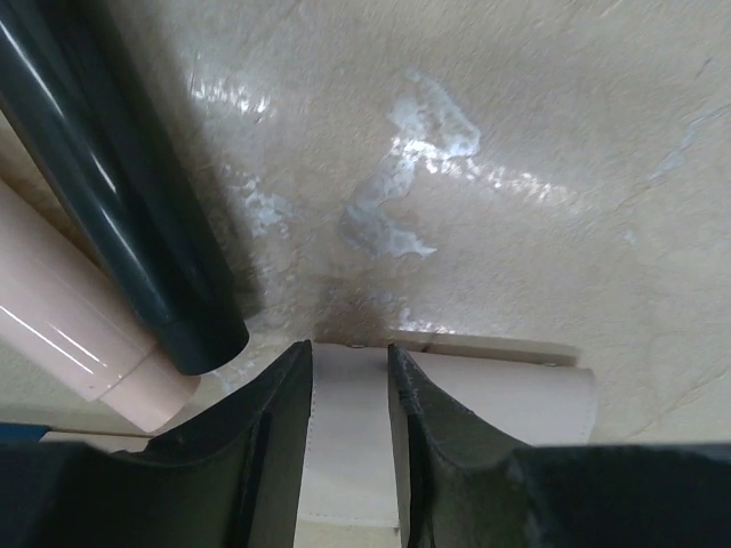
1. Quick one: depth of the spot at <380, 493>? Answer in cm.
17.6 cm
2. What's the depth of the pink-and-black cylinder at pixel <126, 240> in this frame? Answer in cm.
11.1 cm
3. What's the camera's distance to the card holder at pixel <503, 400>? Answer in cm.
16.1 cm
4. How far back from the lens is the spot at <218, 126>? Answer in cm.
13.4 cm
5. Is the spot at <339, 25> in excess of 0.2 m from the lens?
no
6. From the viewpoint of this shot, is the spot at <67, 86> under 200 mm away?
yes
